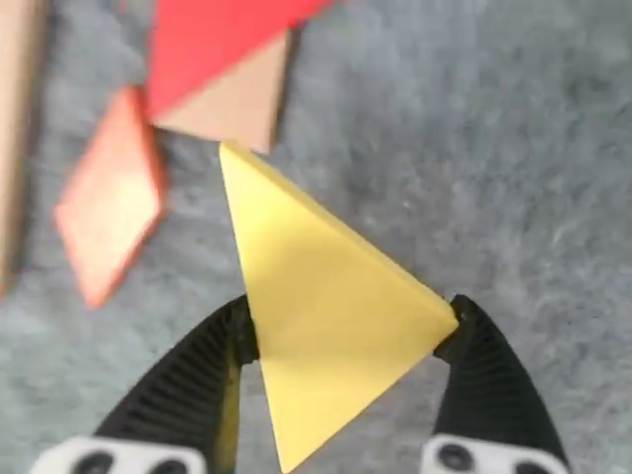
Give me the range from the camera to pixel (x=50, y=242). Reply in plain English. Roughly 154 mm.
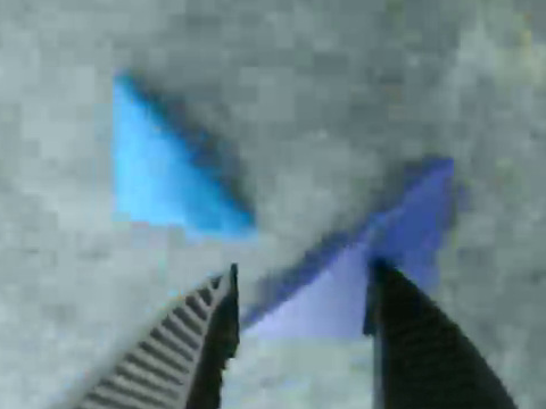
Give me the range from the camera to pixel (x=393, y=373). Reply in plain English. Roughly 90 mm.
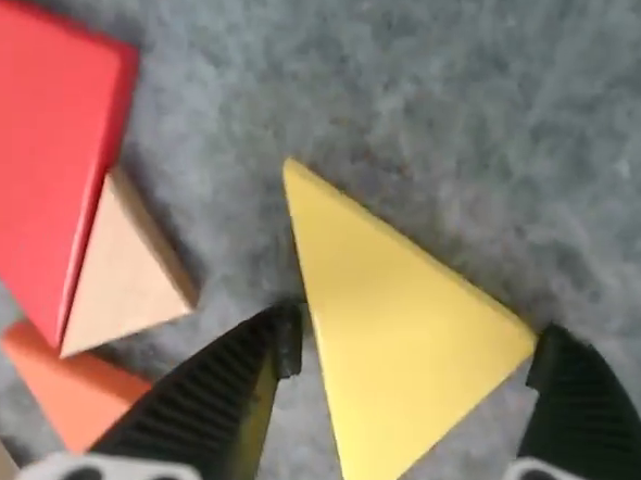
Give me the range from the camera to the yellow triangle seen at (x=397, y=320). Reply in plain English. Roughly 110 mm.
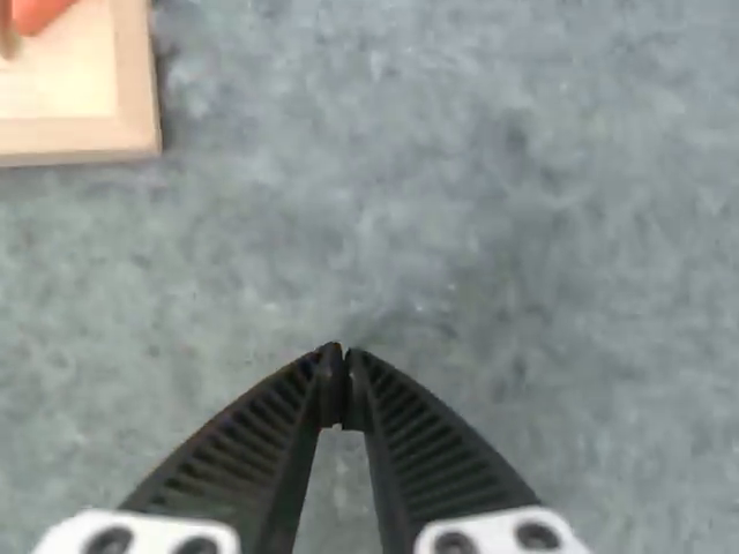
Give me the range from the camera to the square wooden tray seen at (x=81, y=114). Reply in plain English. Roughly 142 mm.
